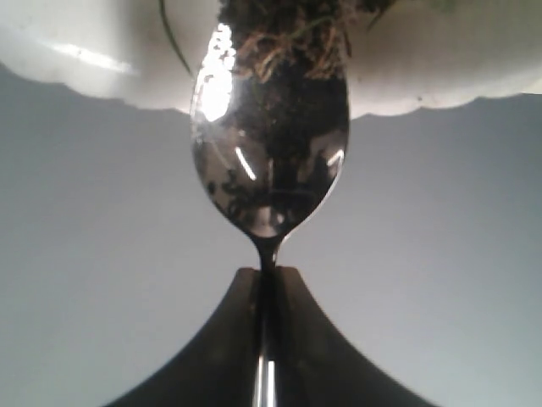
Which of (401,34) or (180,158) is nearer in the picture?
(401,34)

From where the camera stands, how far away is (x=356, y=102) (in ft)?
0.40

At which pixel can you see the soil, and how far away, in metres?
(284, 34), 0.102 metres

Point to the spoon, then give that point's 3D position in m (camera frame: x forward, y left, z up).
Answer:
(269, 153), at (0.109, 0.000, 0.009)

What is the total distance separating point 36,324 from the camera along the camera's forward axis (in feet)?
1.95

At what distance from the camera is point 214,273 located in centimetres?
63.8

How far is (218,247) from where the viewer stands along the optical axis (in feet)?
2.10

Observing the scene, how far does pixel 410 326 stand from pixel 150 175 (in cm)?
47.4

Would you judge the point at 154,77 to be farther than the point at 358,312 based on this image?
No

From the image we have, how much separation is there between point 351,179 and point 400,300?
0.692 ft

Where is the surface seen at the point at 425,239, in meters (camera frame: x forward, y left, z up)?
(0.686, -0.255, -0.088)

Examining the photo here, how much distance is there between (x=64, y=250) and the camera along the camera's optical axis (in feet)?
1.99

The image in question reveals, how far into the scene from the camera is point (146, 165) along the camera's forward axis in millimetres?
625

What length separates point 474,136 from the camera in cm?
70.1

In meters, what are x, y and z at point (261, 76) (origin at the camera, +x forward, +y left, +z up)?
(0.105, 0.002, 0.027)

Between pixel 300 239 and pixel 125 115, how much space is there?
1.053 feet

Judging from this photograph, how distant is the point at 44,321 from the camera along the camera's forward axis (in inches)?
23.50

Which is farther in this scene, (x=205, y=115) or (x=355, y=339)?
(x=355, y=339)

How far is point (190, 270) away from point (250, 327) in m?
0.57
